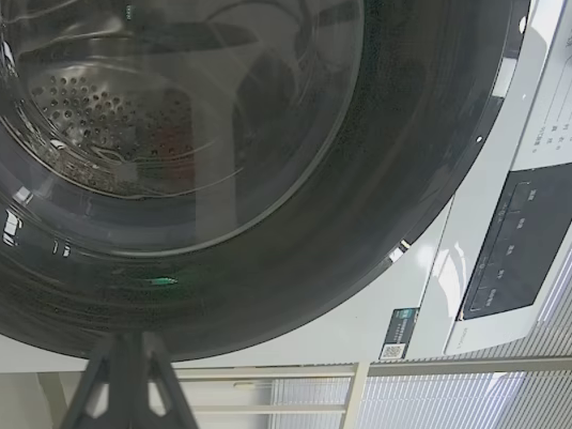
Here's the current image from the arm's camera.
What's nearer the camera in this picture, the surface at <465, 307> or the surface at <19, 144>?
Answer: The surface at <19, 144>.
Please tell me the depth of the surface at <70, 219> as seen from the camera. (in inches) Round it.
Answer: 17 inches.
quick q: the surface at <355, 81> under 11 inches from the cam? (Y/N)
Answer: N.
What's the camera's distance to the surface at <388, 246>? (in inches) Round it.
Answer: 17 inches.
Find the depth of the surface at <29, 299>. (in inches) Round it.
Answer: 16 inches.
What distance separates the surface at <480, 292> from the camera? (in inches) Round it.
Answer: 22 inches.
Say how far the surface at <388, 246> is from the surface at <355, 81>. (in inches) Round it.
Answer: 5 inches.
